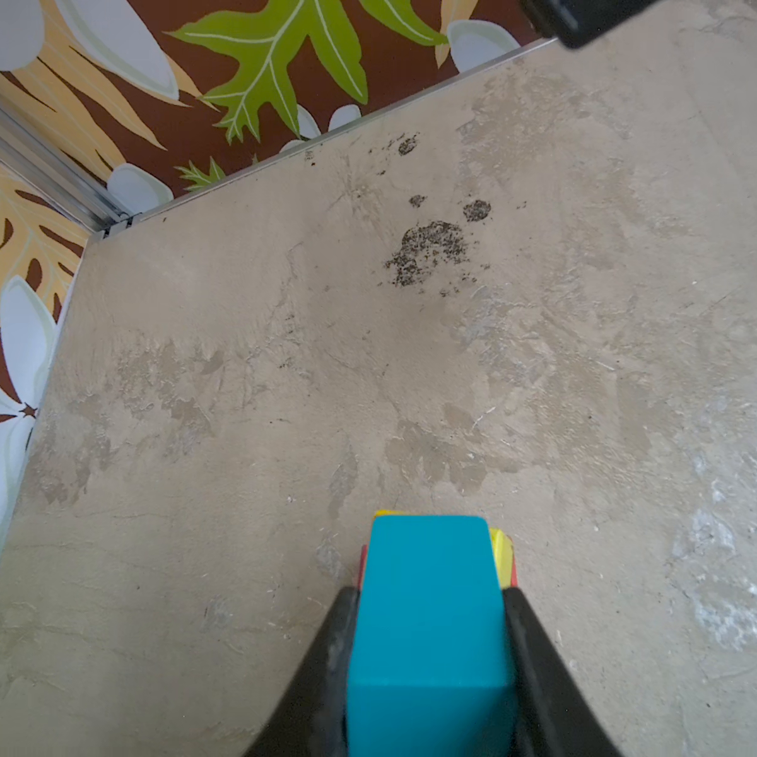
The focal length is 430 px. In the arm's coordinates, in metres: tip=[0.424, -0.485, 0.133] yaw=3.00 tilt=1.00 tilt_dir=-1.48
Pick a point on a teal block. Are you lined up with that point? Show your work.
Teal block: at (433, 668)
Going straight down, the gripper lands at: (425, 618)
Error right in the image ≈ 0.007 m
Error up in the image ≈ -0.007 m
Image right, in the arm's axes = (cos(yaw), sin(yaw)) = (cos(3.00), sin(3.00)) = (-0.990, 0.141)
Image up, in the arm's axes = (-sin(yaw), cos(yaw)) = (-0.141, -0.990)
Move = error right × image right + error up × image up = 0.007 × (-0.990, 0.141) + (-0.007) × (-0.141, -0.990) = (-0.006, 0.008) m
Target = tip + move = (0.424, -0.485) + (-0.006, 0.008) = (0.418, -0.477) m
Distance to move = √((-0.006)² + 0.008²) = 0.010 m
Lined up (within 0.02 m)? 0.010 < 0.02, so yes
